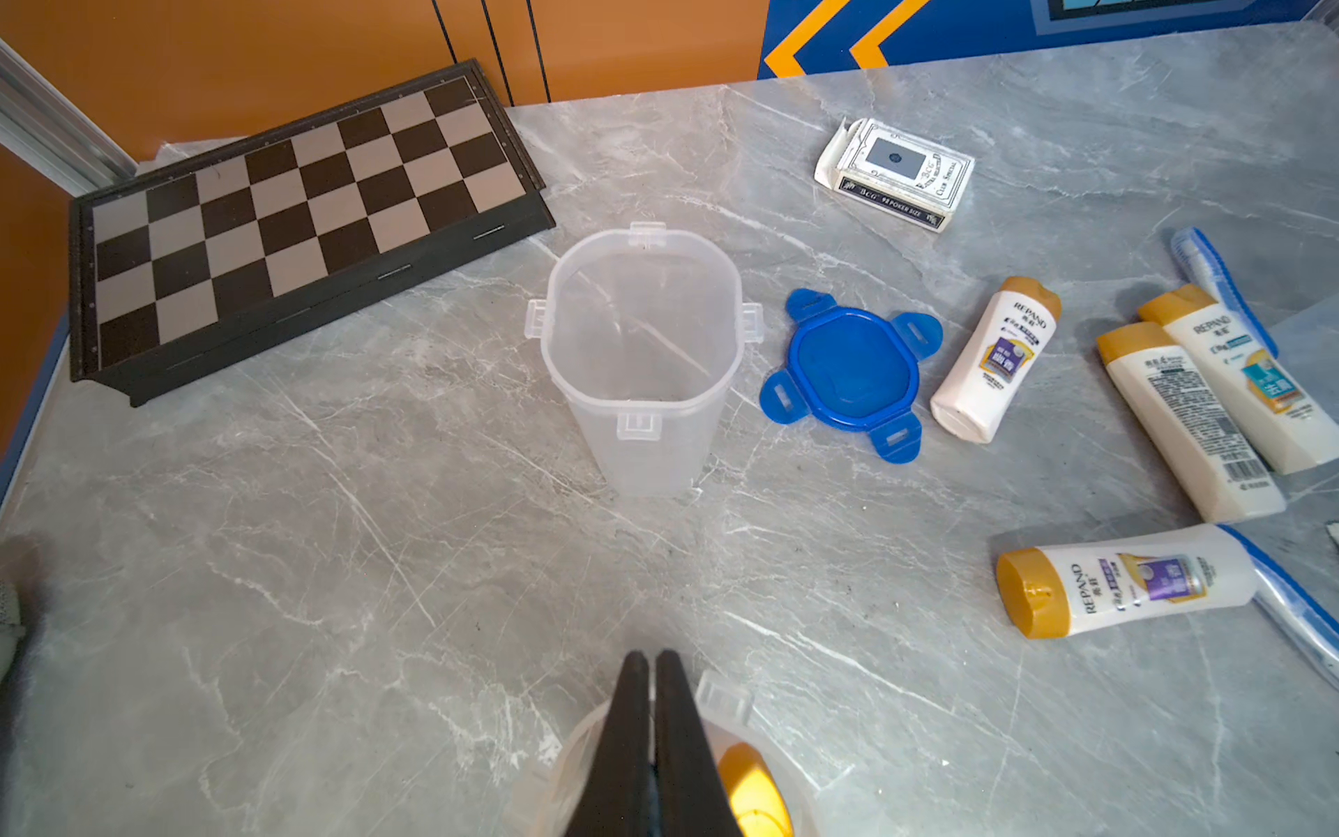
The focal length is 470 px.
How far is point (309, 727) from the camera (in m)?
0.25
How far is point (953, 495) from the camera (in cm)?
28.6
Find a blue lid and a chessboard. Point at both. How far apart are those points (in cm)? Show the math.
Blue lid: at (848, 379), depth ≈ 31.2 cm
Chessboard: at (239, 242), depth ≈ 32.6 cm
Difference across the image ≈ 42.8 cm
Depth difference = 32.6 − 31.2 = 1.4 cm
Total distance = √(difference across the image² + depth difference²) = √(42.8² + 1.4²) = 42.8 cm
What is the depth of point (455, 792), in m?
0.23
